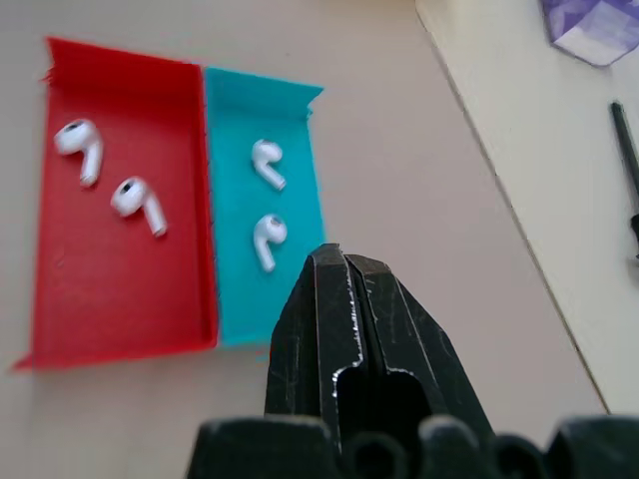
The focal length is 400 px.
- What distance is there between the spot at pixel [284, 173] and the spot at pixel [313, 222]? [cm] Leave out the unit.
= 3.5
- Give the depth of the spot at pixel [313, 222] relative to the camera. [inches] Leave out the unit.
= 9.4
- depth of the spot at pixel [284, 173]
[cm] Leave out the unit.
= 24.2
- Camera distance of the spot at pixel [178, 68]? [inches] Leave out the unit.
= 8.1
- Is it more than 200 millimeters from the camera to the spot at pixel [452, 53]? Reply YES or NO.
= YES.
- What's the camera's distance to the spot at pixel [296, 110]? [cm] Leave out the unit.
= 25.2
